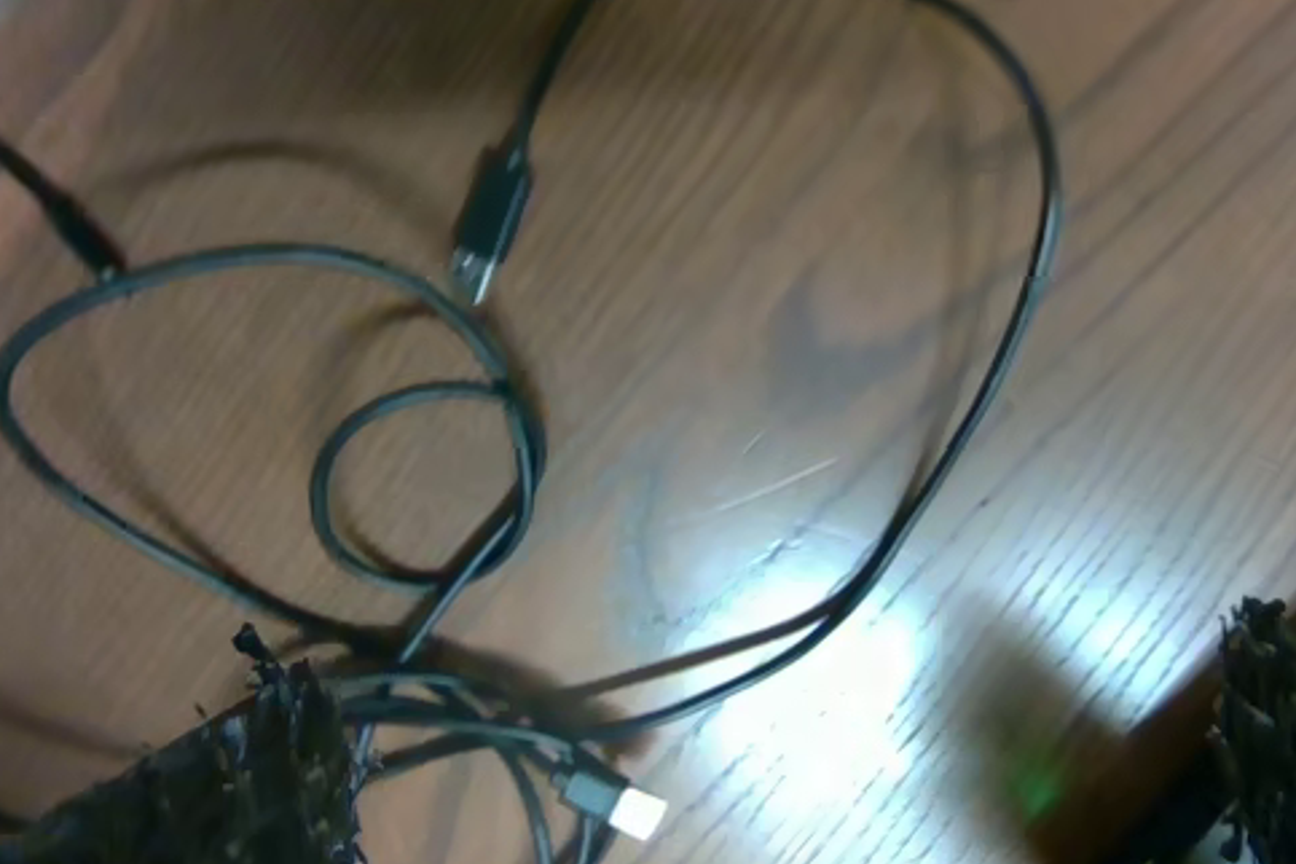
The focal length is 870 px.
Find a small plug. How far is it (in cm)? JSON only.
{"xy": [492, 213], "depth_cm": 25.2}
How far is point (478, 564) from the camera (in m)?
0.271
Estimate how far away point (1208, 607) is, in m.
0.285
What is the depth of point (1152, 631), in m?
0.285
